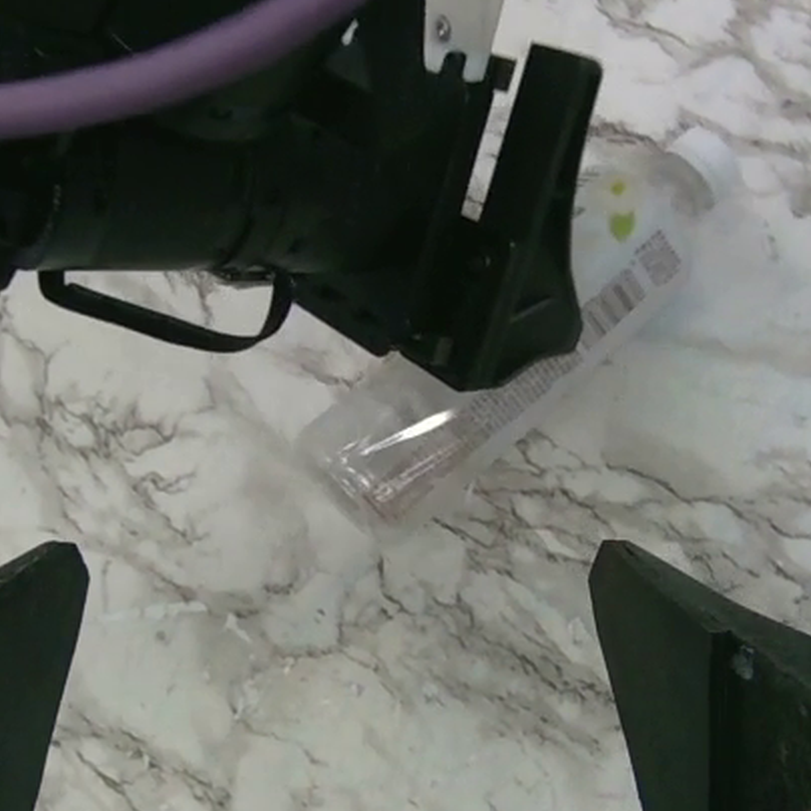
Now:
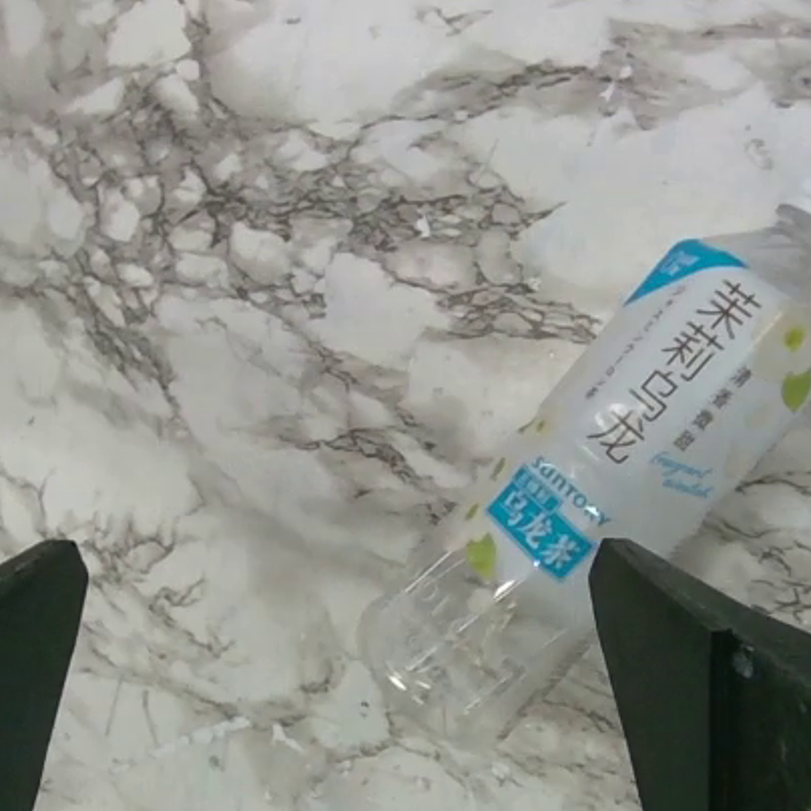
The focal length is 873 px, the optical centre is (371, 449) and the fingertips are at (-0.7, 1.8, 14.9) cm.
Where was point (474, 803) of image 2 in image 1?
[399, 714]
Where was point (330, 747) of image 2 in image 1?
[277, 644]
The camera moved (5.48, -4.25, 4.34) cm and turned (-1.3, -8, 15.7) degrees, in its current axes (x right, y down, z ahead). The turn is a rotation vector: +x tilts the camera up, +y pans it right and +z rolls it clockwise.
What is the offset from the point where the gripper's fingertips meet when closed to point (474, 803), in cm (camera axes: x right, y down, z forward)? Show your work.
Match in image 1: (399, 714)
Lens distortion: small
With the camera's turn undone = (399, 714) rotated by (1.3, 8, -15.7) degrees = (590, 663)
Shift in y = 663 − 803 = -140 px
Pixels from centre = 663 − 449 = 214 px
Depth = (focal length × move down − pixels from centre × move ahead) ÷ shift = (873 × (-4.25) − 214 × 4.34) ÷ (-140) = (-3710.25 − 928.76) ÷ (-140) = -4639.01 ÷ (-140) = 33.1 cm
Right of the camera = (x − centre x) × depth ÷ focal length = (474 − 371) × 33.1 ÷ 873 = 3.9 cm
Down from the camera = (y − centre y) × depth ÷ focal length = (803 − 449) × 33.1 ÷ 873 = 13.4 cm
Offset = (right, down, depth) − fingertips = (3.9, 13.4, 33.1) − (-0.7, 1.8, 14.9) = (4.6, 11.6, 18.2) cm
Would closing now pinch that exact spot? no
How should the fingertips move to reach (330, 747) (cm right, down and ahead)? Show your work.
Match in image 1: (277, 644)
Lens distortion: small
With the camera's turn undone = (277, 644) rotated by (1.3, 8, -15.7) degrees = (451, 625)
Shift in y = 625 − 747 = -122 px
Pixels from centre = 625 − 449 = 176 px
Depth = (focal length × move down − pixels from centre × move ahead) ÷ shift = (873 × (-4.25) − 176 × 4.34) ÷ (-122) = (-3710.25 − 763.84) ÷ (-122) = -4474.09 ÷ (-122) = 36.7 cm
Right of the camera = (x − centre x) × depth ÷ focal length = (330 − 371) × 36.7 ÷ 873 = -1.7 cm
Down from the camera = (y − centre y) × depth ÷ focal length = (747 − 449) × 36.7 ÷ 873 = 12.5 cm
Offset = (right, down, depth) − fingertips = (-1.7, 12.5, 36.7) − (-0.7, 1.8, 14.9) = (-1.0, 10.7, 21.8) cm
Would closing now pinch that exact spot? no
